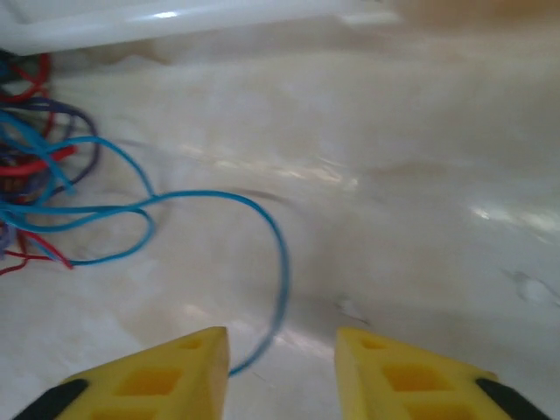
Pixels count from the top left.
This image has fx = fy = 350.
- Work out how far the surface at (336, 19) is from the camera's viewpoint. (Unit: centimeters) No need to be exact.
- 10 centimeters
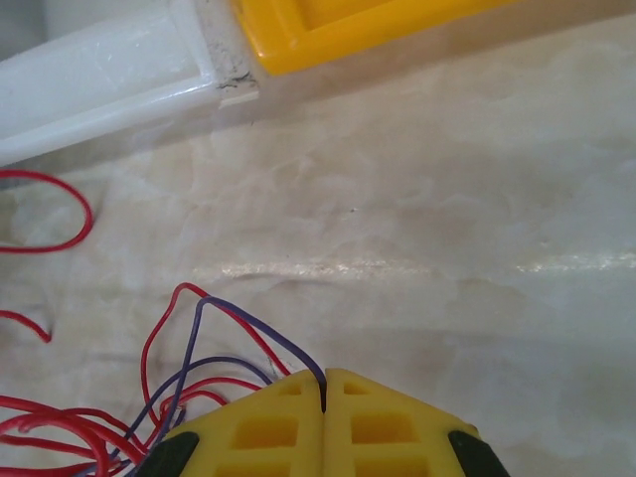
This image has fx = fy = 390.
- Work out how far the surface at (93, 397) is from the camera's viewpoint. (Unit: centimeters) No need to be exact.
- 16 centimeters
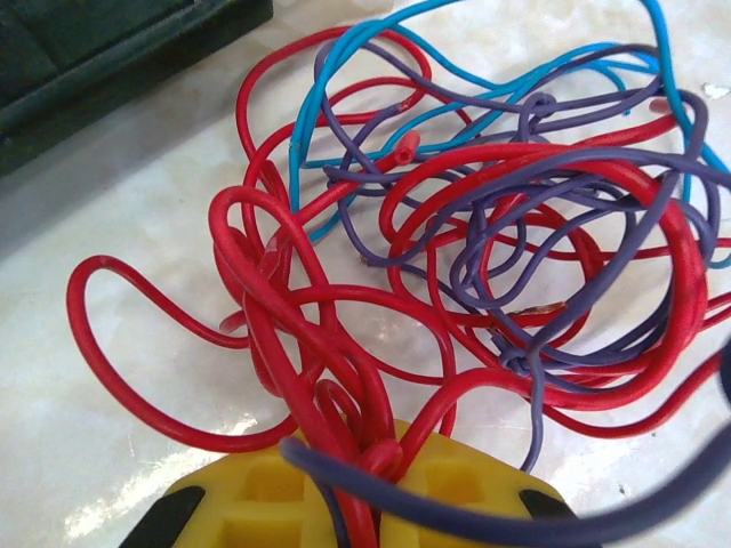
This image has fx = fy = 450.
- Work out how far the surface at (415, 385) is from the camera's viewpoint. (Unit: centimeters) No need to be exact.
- 11 centimeters
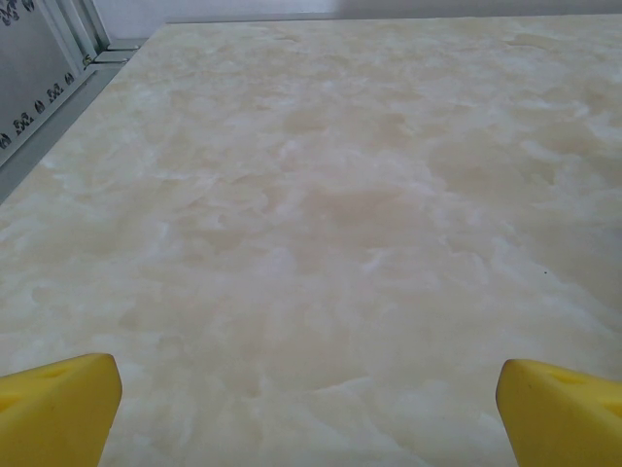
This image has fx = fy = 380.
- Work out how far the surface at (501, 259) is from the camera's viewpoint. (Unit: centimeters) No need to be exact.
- 18 centimeters
